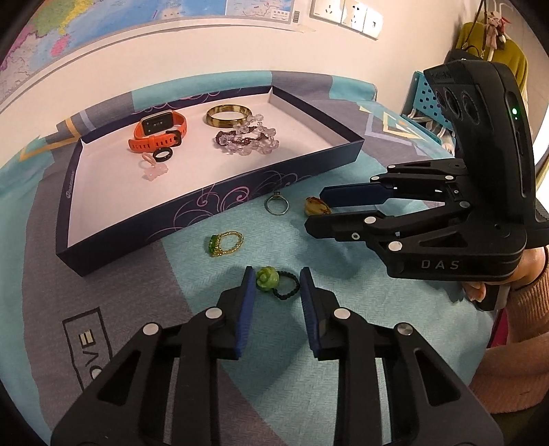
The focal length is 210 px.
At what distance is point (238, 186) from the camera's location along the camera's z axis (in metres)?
0.14

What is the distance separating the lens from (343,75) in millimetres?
431

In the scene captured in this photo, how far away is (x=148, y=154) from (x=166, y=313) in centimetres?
16.1

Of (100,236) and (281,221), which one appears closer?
(100,236)

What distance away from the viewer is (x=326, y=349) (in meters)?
0.06

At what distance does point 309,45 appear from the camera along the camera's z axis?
1.080 feet

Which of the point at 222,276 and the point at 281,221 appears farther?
the point at 281,221

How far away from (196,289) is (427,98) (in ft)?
3.11

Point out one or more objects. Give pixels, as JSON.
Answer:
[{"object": "green rose ring", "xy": [270, 279]}]

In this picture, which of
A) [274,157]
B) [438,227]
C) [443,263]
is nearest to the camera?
[443,263]

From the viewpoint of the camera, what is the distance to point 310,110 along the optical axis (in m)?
0.25

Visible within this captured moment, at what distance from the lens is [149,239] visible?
0.13m

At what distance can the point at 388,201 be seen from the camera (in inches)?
7.64

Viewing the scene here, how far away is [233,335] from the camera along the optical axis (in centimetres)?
7.0

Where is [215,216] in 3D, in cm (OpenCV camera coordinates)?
(-4.6, -0.3, 15.4)

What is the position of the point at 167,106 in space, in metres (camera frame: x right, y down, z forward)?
(-0.141, -0.148, 0.218)

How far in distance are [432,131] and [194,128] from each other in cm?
87.3

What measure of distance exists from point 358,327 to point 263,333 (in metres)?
0.06
